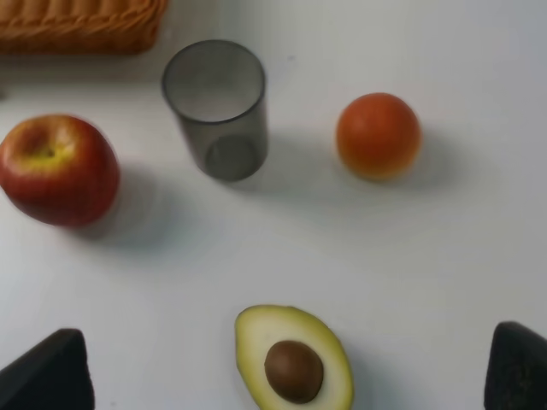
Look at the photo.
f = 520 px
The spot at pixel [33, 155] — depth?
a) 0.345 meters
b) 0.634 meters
a
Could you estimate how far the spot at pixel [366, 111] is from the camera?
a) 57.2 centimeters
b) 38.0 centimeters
b
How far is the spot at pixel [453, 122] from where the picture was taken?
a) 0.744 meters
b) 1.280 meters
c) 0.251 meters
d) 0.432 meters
d
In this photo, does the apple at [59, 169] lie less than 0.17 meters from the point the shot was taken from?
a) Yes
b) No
b
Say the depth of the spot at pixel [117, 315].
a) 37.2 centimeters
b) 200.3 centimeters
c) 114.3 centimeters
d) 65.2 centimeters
a
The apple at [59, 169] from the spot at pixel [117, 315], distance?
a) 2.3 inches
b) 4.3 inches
b
